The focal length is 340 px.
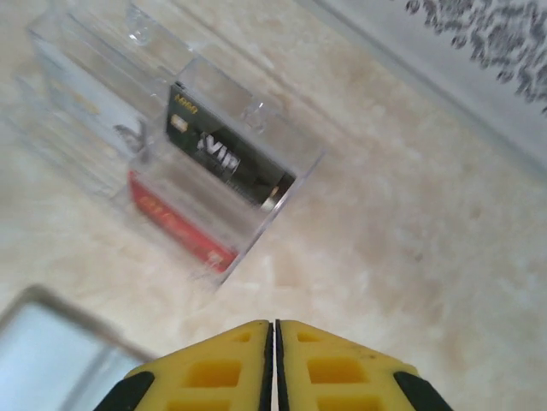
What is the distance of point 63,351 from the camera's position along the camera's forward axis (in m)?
0.231

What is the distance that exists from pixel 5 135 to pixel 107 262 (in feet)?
0.427

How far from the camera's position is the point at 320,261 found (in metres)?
0.290

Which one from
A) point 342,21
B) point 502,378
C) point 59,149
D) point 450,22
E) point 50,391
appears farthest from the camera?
point 342,21

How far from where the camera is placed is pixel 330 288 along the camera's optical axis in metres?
0.285

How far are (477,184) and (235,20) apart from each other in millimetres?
302

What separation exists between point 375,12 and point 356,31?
2.6cm

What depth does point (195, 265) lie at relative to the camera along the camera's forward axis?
0.265 meters

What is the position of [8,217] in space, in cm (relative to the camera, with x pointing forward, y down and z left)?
(24.7, 0.6, 19.7)

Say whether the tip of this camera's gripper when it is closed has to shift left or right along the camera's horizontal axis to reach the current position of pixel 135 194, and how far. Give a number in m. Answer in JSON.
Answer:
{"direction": "left", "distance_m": 0.100}

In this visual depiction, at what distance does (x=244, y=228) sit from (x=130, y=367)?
131 mm

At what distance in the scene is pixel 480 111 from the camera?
1.220 feet

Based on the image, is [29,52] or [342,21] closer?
[29,52]

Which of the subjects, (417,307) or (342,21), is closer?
(417,307)

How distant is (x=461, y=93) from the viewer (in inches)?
14.57

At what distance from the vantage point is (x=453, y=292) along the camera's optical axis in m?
0.309

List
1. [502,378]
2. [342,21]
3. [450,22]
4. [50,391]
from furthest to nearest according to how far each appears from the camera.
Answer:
[342,21]
[450,22]
[502,378]
[50,391]

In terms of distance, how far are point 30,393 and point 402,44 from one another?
1.478 ft

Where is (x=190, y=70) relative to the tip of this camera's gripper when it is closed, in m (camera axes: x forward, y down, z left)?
(0.113, -0.120, 0.052)

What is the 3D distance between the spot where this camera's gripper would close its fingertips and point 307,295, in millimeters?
191

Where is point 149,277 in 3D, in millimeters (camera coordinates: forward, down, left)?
(257, 52, 95)

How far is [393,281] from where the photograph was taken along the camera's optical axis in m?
0.299

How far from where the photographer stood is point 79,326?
23.7 cm

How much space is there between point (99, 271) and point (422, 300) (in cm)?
27.1

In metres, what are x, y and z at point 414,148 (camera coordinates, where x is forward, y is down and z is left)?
(0.344, -0.062, -0.144)

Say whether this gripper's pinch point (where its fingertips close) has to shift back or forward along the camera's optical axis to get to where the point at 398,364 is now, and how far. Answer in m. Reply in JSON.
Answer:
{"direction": "back", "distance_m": 0.028}
